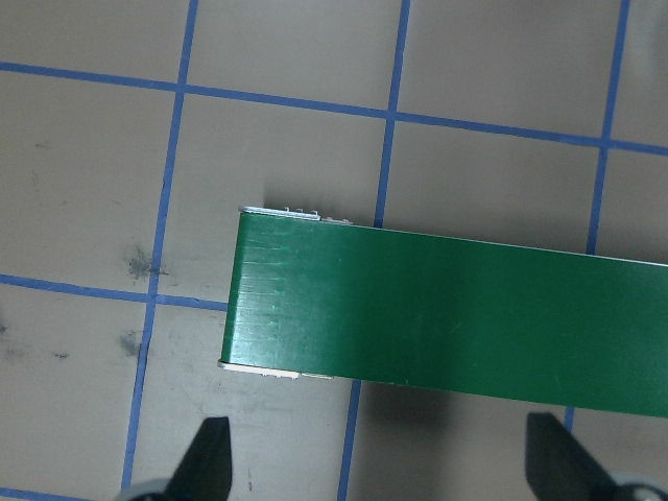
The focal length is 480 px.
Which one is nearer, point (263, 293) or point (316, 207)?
point (263, 293)

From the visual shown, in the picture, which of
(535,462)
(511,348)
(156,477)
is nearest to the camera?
(535,462)

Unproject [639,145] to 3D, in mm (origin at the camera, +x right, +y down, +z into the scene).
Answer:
(341, -116, 548)

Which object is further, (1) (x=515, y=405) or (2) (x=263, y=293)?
(1) (x=515, y=405)

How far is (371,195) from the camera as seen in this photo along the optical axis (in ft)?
1.791

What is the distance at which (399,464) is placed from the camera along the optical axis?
539 mm

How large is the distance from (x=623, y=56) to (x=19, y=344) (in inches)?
29.95

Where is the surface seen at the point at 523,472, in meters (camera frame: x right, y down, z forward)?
(0.206, 0.252, 0.540)

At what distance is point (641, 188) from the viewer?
547mm

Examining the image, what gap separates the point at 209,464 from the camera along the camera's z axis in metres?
0.120

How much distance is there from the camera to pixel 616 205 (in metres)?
0.547

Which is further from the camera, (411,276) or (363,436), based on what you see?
(363,436)

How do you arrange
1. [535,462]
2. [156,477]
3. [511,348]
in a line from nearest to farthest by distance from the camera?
1. [535,462]
2. [511,348]
3. [156,477]

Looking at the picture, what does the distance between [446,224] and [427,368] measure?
167 millimetres

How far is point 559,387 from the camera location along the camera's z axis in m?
0.467

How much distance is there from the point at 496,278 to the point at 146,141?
408mm

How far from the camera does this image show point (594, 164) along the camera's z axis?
547mm

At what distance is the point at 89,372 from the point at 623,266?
0.576 metres

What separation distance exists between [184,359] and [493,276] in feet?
1.135

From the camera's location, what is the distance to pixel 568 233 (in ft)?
1.791

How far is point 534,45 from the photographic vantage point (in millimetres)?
550

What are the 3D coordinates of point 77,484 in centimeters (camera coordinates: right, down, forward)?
(-29.4, 26.6, 53.8)

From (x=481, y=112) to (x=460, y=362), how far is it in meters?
0.281
